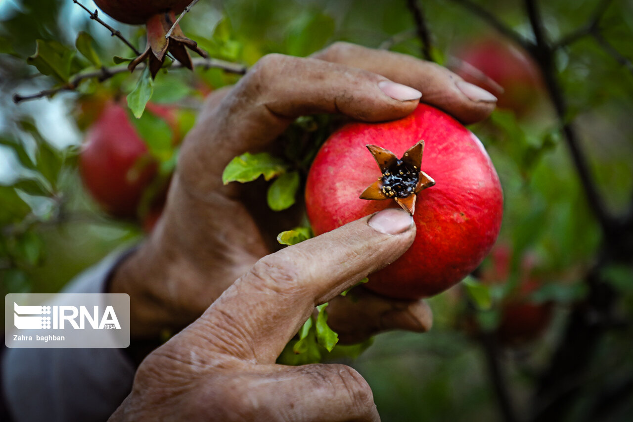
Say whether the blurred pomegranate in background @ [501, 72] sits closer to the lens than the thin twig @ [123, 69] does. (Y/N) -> N
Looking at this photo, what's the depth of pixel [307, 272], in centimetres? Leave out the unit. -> 24.1
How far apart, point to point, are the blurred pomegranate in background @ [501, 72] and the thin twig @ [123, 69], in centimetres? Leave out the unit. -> 33.9
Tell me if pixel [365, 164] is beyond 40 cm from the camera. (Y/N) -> N
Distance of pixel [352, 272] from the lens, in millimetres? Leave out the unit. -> 250
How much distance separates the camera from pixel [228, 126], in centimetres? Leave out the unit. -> 30.2
